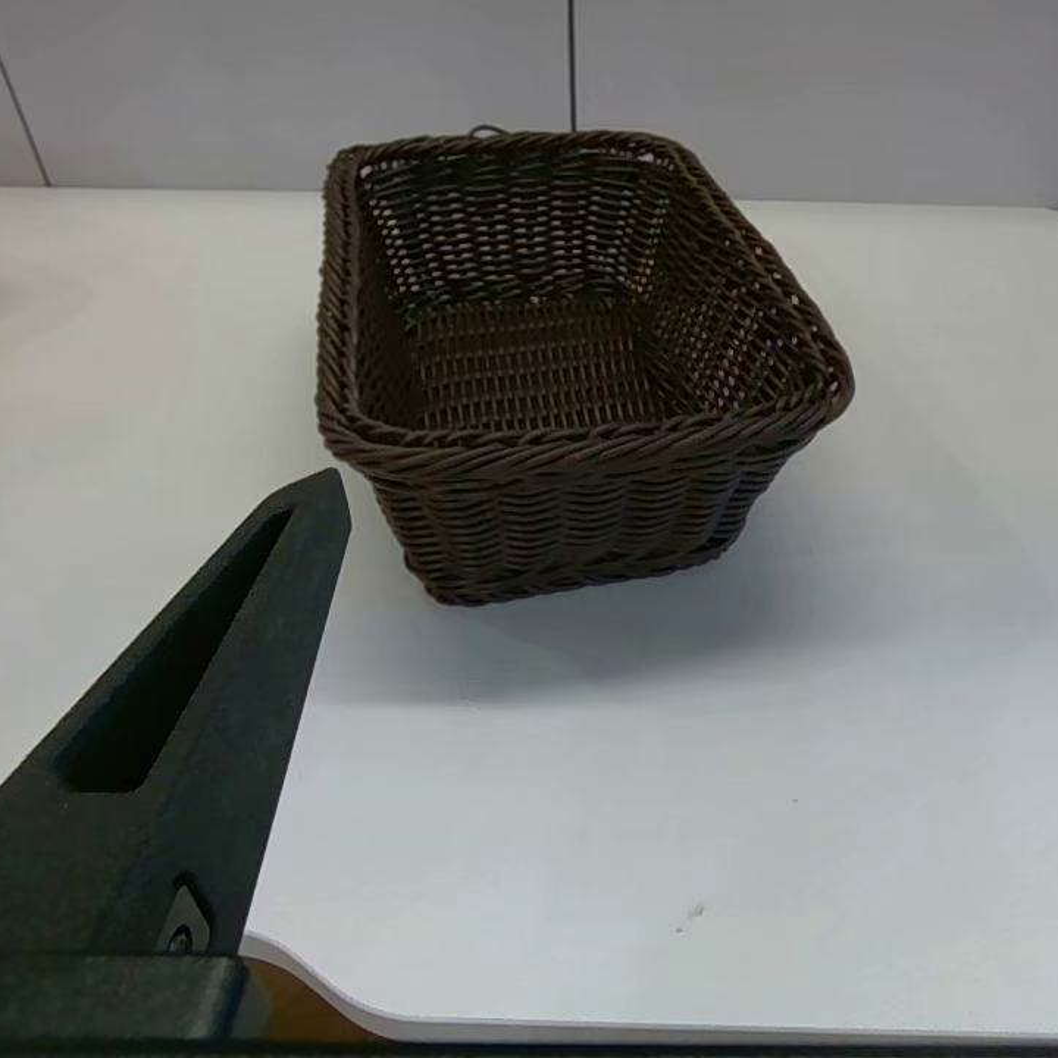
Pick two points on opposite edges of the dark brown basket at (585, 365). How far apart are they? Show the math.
Actual size ≈ 19.7 cm
Edge pixels: (317, 377), (843, 352)
Size in pixels = sqrt((843 - 317)^2 + (377 - 352)^2) = 527 px
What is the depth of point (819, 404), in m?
0.336
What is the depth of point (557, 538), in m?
0.365
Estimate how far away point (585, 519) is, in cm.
35.8
